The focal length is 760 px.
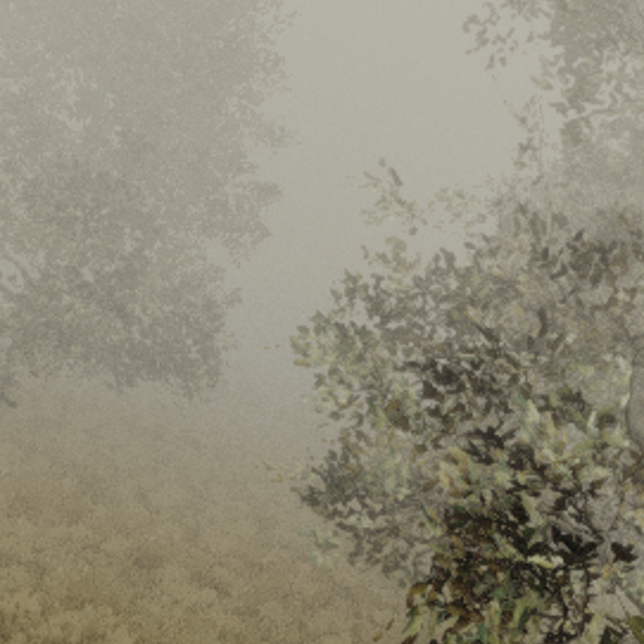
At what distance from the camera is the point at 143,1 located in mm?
22706

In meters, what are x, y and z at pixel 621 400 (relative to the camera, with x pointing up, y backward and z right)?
(-0.65, -6.14, 2.51)

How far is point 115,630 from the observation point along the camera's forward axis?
10242mm

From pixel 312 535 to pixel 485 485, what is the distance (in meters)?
6.74

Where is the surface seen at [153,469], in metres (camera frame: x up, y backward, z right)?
(-3.70, -19.69, -4.15)

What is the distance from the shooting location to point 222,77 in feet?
80.6

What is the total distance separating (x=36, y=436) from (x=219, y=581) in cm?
916

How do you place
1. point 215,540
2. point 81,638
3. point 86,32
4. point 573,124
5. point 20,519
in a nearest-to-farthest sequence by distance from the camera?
point 81,638, point 573,124, point 20,519, point 215,540, point 86,32

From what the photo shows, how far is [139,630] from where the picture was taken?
1064 centimetres

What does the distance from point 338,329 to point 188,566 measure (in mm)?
5377

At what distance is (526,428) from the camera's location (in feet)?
18.3

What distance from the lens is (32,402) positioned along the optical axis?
82.5ft

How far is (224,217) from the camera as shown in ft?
89.9

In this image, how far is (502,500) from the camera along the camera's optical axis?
242 inches

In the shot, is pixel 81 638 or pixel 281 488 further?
pixel 281 488

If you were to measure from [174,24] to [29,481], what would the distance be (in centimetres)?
1266

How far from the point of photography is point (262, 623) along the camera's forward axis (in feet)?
40.6

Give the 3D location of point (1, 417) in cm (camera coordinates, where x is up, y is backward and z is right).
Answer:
(-251, -2114, -844)

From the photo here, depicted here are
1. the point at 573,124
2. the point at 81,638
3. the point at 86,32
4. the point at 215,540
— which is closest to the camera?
the point at 81,638

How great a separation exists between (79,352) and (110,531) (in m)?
9.54

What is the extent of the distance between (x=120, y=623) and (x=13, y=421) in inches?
493

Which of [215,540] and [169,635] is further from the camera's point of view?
[215,540]

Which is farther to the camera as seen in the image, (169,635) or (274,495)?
(274,495)
